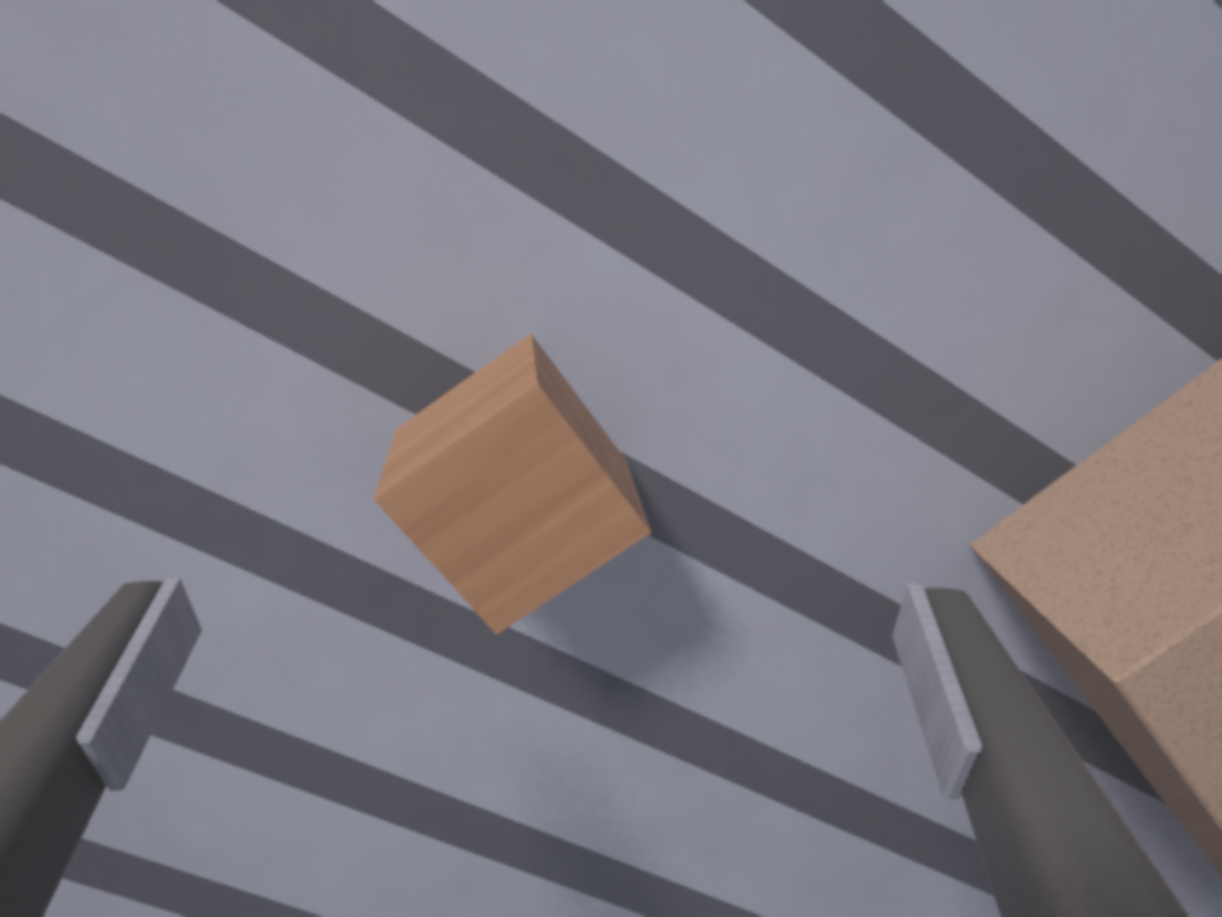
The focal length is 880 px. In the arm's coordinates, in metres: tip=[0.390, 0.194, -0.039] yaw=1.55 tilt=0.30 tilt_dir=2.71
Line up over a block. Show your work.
Block: at (510, 486)
Spot straight below the gripper: (533, 469)
Gap right in the picture ≈ -0.005 m
Gap up in the picture ≈ -0.003 m
Picture right, in the arm's axes = (cos(yaw), sin(yaw)) = (cos(1.55), sin(1.55)) = (0.021, 1.000)
Picture up, in the arm's axes = (-sin(yaw), cos(yaw)) = (-1.000, 0.021)
Move = gap right · picture right + gap up · picture up = -0.005 · (0.021, 1.000) + (-0.003) · (-1.000, 0.021) = (0.003, -0.005) m
Target = tip + move = (0.390, 0.194) + (0.003, -0.005) = (0.393, 0.189) m
Length of the move = √(0.003² + (-0.005)²) = 0.006 m
Lined up before moving (within 0.02 m)? 0.006 < 0.02, so yes
